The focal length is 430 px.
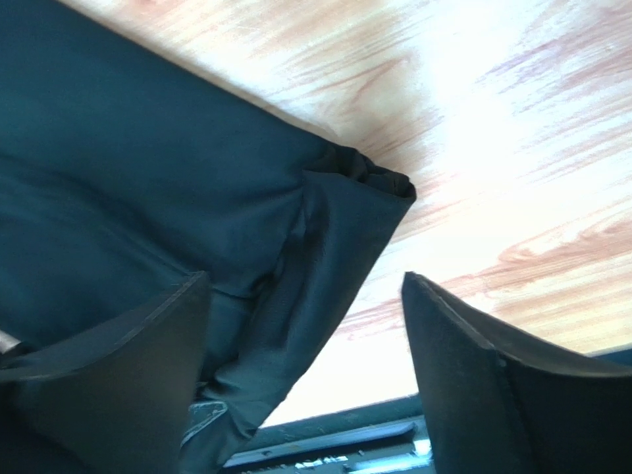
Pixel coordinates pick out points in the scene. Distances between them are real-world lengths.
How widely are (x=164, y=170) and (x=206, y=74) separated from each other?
0.184ft

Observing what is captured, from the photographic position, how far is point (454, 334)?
0.097m

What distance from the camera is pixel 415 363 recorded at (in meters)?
0.135

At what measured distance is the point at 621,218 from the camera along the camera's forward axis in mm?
205

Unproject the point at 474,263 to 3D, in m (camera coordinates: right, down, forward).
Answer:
(0.083, 0.014, 0.225)

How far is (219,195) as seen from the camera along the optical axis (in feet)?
0.745

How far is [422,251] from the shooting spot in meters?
0.227

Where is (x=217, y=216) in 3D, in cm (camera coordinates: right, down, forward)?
(-5.4, -1.1, 23.3)

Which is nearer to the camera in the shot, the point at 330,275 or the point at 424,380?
the point at 424,380

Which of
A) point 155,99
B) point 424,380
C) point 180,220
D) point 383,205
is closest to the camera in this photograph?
point 424,380

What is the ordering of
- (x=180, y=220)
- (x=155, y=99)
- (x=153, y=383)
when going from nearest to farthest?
(x=153, y=383)
(x=155, y=99)
(x=180, y=220)

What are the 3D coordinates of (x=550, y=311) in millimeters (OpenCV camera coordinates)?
(127, 40, 231)

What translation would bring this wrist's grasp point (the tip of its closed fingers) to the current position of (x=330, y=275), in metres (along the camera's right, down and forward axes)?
(0.010, 0.001, 0.043)

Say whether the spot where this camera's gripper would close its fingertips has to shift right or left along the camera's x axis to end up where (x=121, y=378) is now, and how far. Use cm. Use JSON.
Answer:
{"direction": "left", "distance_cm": 3.4}

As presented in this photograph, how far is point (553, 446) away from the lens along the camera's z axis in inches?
2.42

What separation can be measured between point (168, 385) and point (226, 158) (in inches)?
5.36

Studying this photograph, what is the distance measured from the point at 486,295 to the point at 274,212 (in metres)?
0.124

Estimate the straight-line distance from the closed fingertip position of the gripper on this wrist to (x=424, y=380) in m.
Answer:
0.050

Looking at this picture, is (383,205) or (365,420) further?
(365,420)

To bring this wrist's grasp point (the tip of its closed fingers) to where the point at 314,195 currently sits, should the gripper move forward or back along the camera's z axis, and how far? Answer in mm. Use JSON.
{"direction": "forward", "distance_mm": 46}

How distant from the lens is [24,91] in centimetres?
21.6

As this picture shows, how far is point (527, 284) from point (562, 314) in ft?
0.089

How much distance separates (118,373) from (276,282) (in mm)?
150

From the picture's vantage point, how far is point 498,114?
19.3 centimetres

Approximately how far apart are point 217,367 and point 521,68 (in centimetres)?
23.6

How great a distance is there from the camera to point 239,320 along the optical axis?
10.19 inches

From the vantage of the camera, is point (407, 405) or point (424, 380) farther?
point (407, 405)
